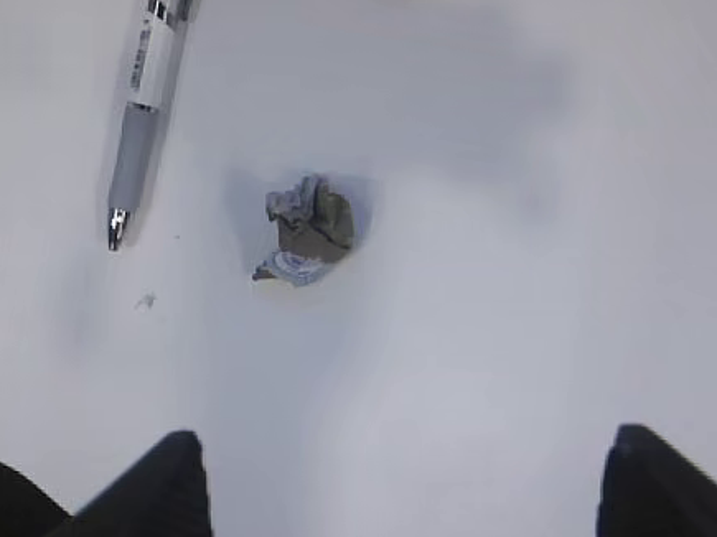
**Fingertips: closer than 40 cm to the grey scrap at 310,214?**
Yes.

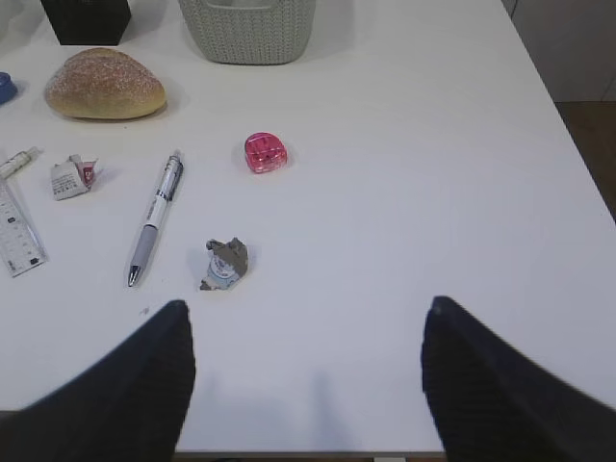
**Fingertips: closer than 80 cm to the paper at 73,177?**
Yes.

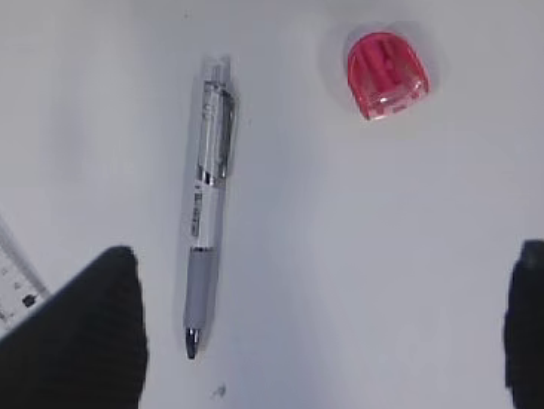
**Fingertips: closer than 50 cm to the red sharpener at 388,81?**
Yes.

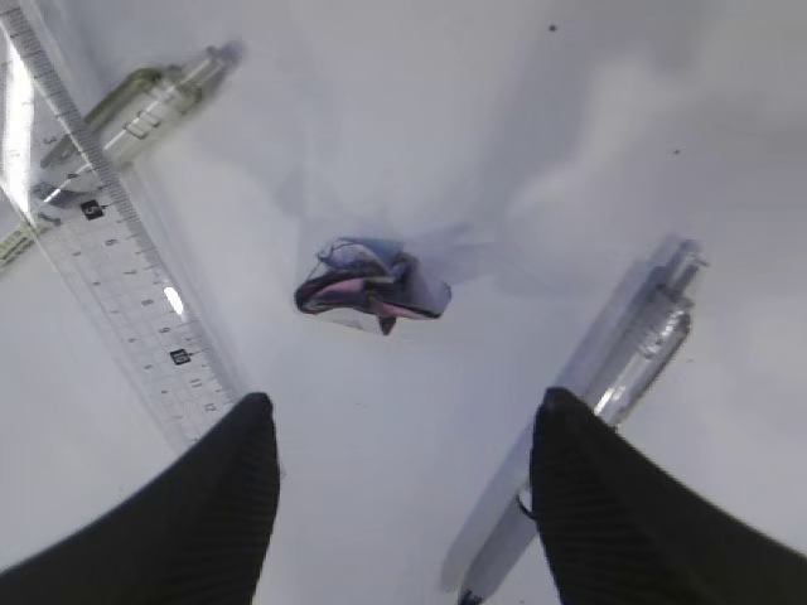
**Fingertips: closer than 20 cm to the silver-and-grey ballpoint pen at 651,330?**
Yes.

